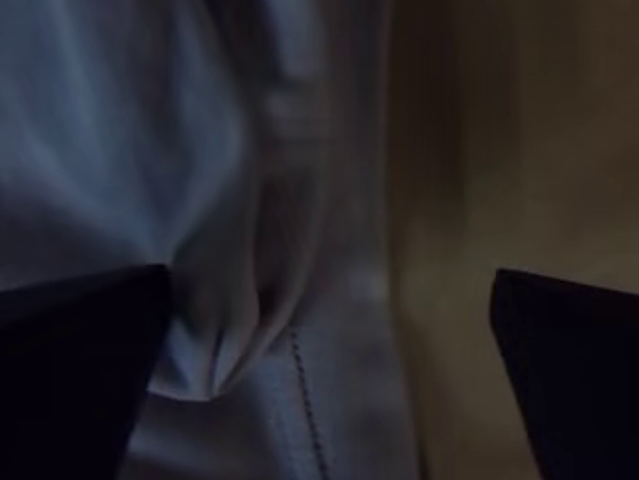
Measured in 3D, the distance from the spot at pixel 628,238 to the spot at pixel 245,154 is 8 centimetres.
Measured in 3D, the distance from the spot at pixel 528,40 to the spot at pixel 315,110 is 5 centimetres.
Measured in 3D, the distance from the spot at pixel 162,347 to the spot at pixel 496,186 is 7 centimetres.
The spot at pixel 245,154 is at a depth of 11 centimetres.
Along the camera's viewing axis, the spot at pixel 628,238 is 13 centimetres out.
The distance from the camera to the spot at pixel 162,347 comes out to 11 centimetres.
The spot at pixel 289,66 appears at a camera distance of 11 centimetres.
